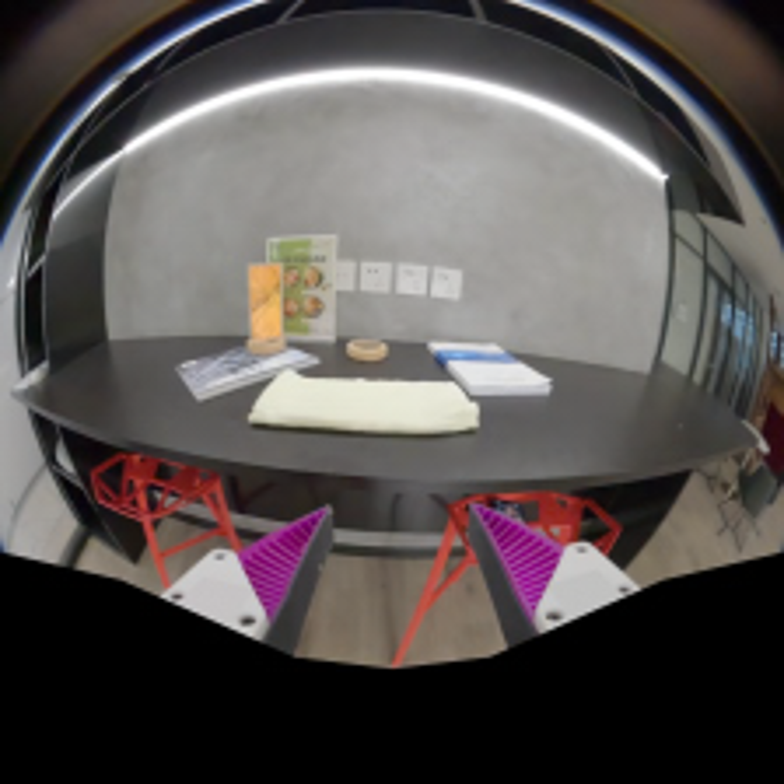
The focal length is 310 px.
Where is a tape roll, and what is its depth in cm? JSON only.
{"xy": [358, 348], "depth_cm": 79.0}
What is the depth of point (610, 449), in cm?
43.4
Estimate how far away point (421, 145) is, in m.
0.670
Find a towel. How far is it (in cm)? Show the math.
Position in the image: (288, 400)
Edges: (261, 398), (478, 412)
Apparent size = √((478 − 261)² + (412 − 398)²) = 217 px
Physical size ≈ 37.3 cm
Depth = focal length × physical size / apparent size = 310 × 37.3 / 217 = 53.3 cm
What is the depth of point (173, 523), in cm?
135.5
